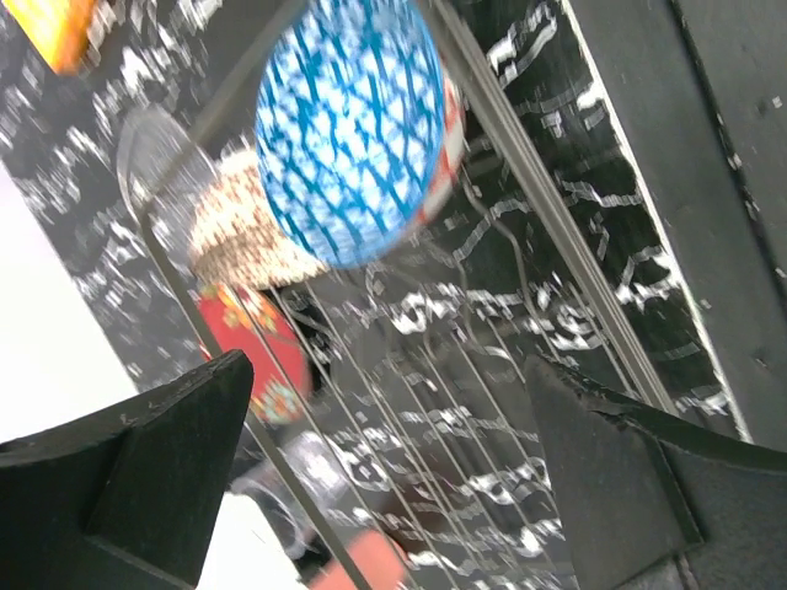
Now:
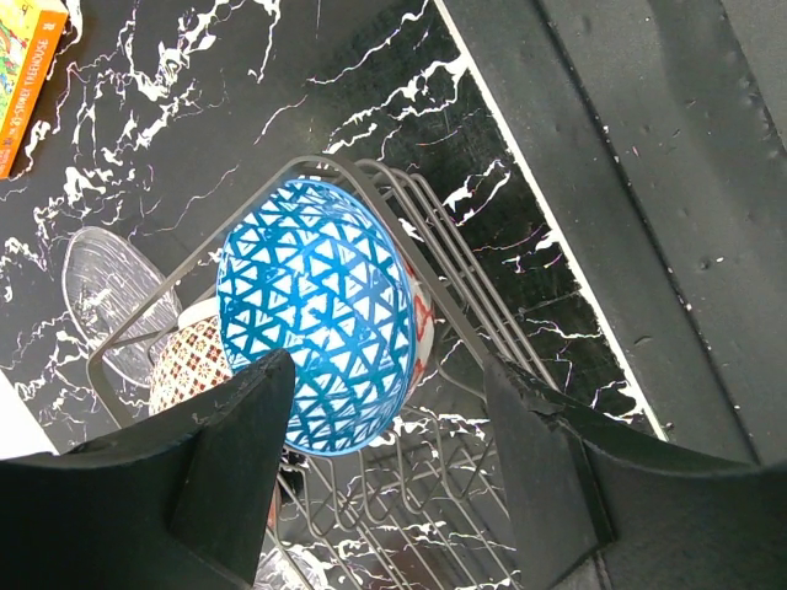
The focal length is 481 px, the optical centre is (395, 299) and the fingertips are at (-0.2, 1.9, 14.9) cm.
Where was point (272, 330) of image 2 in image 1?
[308, 165]
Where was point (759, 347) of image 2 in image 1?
out of view
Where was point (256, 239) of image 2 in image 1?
[296, 63]
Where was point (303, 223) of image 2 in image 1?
[342, 48]
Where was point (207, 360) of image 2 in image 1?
[246, 197]
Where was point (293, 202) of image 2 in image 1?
[333, 17]
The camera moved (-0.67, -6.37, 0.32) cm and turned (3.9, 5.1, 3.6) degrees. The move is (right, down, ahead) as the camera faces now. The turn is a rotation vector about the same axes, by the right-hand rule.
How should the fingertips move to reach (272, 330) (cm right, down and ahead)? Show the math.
Same point in image 1: (308, 165)
Lens distortion: small
Corrected for the turn = (308, 165) rotated by (-3.9, -5.1, -3.6) degrees = (257, 204)
Parallax in y = 204 - 330 = -126 px
Pixels from centre = 204 - 299 = -95 px
Depth = (focal length × move down - pixels from centre × move ahead) / parallax = (481 × (-6.37) - (-95) × 0.32) / (-126) = (-3063.97 - (-30.4)) / (-126) = -3033.57 / (-126) = 24.1 cm
Right of the camera = (x - centre x) × depth / focal length = (272 - 395) × 24.1 / 481 = -6.2 cm
Down from the camera = (y - centre y) × depth / focal length = (330 - 299) × 24.1 / 481 = 1.6 cm
From the fingertips = (right, down, depth) - fingertips = (-6.2, 1.6, 24.1) - (-0.2, 1.9, 14.9) = (-6.0, -0.3, 9.2) cm
Between the fingers? no
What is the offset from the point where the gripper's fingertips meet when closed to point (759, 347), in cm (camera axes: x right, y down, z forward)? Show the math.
Same point in image 1: out of view, so can't triangulate
Depth ≈ 23.8 cm
Right of the camera ≈ 18.3 cm
Down from the camera ≈ 2.4 cm
From the fingertips = (right, down, depth) - fingertips = (18.3, 2.4, 23.8) - (-0.2, 1.9, 14.9) = (18.5, 0.5, 8.9) cm
Between the fingers? no
